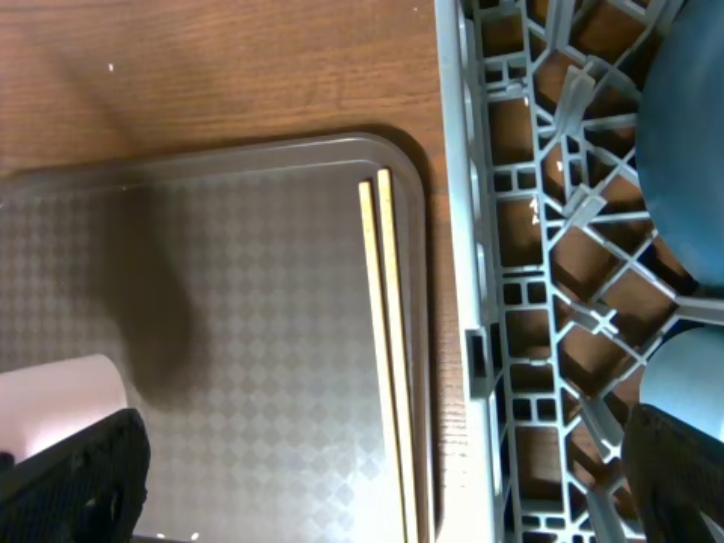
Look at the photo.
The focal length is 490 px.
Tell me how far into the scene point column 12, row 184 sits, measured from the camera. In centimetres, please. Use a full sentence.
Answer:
The camera is separated from point column 12, row 184 by 42.7 cm.
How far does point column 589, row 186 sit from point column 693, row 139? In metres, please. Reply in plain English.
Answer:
Straight-line distance, point column 693, row 139 to point column 589, row 186: 0.086 m.
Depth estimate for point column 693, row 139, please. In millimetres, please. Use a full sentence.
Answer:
Seen from the camera, point column 693, row 139 lies at a depth of 193 mm.
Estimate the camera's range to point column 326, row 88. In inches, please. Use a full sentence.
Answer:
In camera coordinates, point column 326, row 88 has a depth of 13.5 in.
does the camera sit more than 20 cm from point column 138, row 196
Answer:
yes
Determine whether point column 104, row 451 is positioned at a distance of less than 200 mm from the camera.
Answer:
yes
